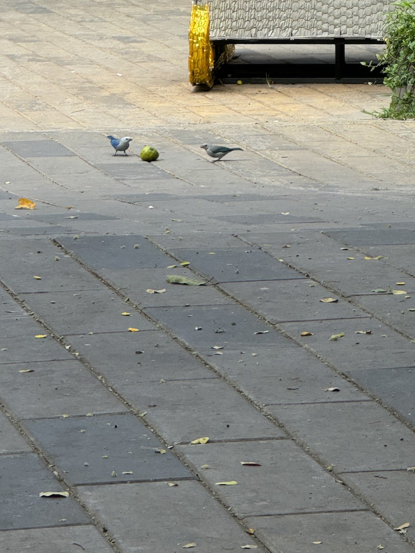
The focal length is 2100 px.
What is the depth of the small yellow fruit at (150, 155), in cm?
1789.1
